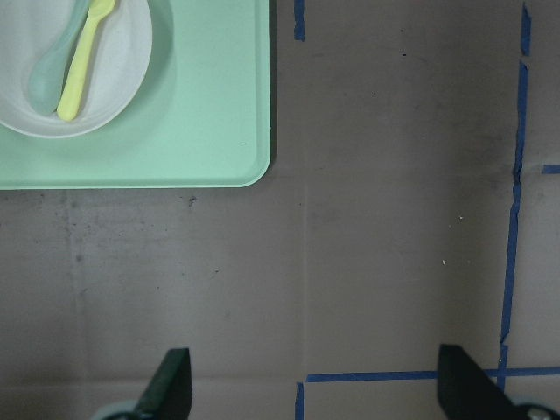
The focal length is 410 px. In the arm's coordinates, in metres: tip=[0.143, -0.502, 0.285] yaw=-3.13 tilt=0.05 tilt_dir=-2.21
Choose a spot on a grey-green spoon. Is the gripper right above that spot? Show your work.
Grey-green spoon: at (47, 73)
Going straight down, the gripper lands at: (286, 243)
Error right in the image ≈ -0.237 m
Error up in the image ≈ 0.182 m
Image right, in the arm's axes = (cos(yaw), sin(yaw)) = (cos(-3.13), sin(-3.13)) = (-1.000, -0.012)
Image up, in the arm's axes = (-sin(yaw), cos(yaw)) = (0.012, -1.000)
Move = error right × image right + error up × image up = -0.237 × (-1.000, -0.012) + 0.182 × (0.012, -1.000) = (0.239, -0.179) m
New position = tip + move = (0.143, -0.502) + (0.239, -0.179) = (0.382, -0.681) m
Distance to move = √(0.239² + (-0.179)²) = 0.299 m
Lined up (within 0.02 m)? 0.299 ≥ 0.02, so no
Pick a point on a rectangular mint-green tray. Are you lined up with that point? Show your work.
Rectangular mint-green tray: at (193, 129)
Going straight down, the gripper lands at: (286, 243)
Error right in the image ≈ -0.095 m
Error up in the image ≈ 0.125 m
Image right, in the arm's axes = (cos(yaw), sin(yaw)) = (cos(-3.13), sin(-3.13)) = (-1.000, -0.012)
Image up, in the arm's axes = (-sin(yaw), cos(yaw)) = (0.012, -1.000)
Move = error right × image right + error up × image up = -0.095 × (-1.000, -0.012) + 0.125 × (0.012, -1.000) = (0.097, -0.124) m
New position = tip + move = (0.143, -0.502) + (0.097, -0.124) = (0.240, -0.626) m
Distance to move = √(0.097² + (-0.124)²) = 0.157 m
Lined up (within 0.02 m)? 0.157 ≥ 0.02, so no
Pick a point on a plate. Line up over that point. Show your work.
Plate: at (31, 24)
Going straight down, the gripper lands at: (286, 243)
Error right in the image ≈ -0.250 m
Error up in the image ≈ 0.232 m
Image right, in the arm's axes = (cos(yaw), sin(yaw)) = (cos(-3.13), sin(-3.13)) = (-1.000, -0.012)
Image up, in the arm's axes = (-sin(yaw), cos(yaw)) = (0.012, -1.000)
Move = error right × image right + error up × image up = -0.250 × (-1.000, -0.012) + 0.232 × (0.012, -1.000) = (0.253, -0.229) m
New position = tip + move = (0.143, -0.502) + (0.253, -0.229) = (0.396, -0.731) m
Distance to move = √(0.253² + (-0.229)²) = 0.341 m
Lined up already (within 0.02 m)? 0.341 ≥ 0.02, so no
